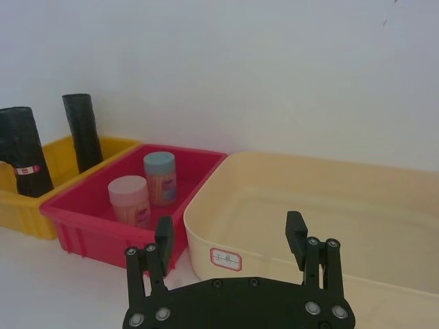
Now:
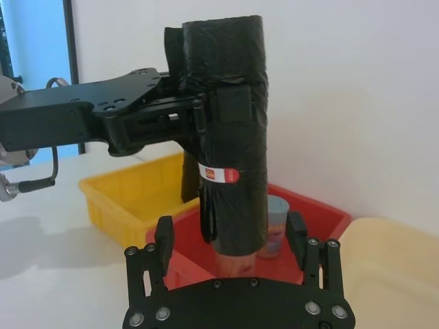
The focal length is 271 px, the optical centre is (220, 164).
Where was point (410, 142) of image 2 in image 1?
[254, 86]
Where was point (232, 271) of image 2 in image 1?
[128, 215]
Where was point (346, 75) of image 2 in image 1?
[197, 38]
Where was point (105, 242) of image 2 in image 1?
[1, 232]
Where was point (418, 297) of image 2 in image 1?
[280, 201]
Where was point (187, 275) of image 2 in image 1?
[85, 226]
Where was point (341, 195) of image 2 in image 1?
[217, 140]
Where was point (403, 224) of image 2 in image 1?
[264, 151]
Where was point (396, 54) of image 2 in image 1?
[228, 16]
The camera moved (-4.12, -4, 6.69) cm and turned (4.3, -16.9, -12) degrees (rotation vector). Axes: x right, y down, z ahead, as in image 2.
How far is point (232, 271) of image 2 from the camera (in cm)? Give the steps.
Match in image 1: (128, 215)
Lens distortion: small
Without the rotation = (128, 215) rotated by (-4.3, 16.9, 12) degrees = (200, 221)
Disparity in y = 221 - 271 = -50 px
Pixels from centre = 221 - 164 = 57 px
Depth = (focal length * move down - pixels from centre * move ahead) / disparity = (271 * (-4) - 57 * 6.69) / (-50) = (-1084 - 381.33) / (-50) = -1465.33 / (-50) = 29.3 cm
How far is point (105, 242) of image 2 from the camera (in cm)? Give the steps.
Match in image 1: (1, 232)
Lens distortion: small
Without the rotation = (1, 232) rotated by (-4.3, 16.9, 12) degrees = (99, 208)
Disparity in y = 208 - 242 = -34 px
Pixels from centre = 208 - 164 = 44 px
Depth = (focal length * move down - pixels from centre * move ahead) / disparity = (271 * (-4) - 44 * 6.69) / (-34) = (-1084 - 294.36) / (-34) = -1378.36 / (-34) = 40.5 cm
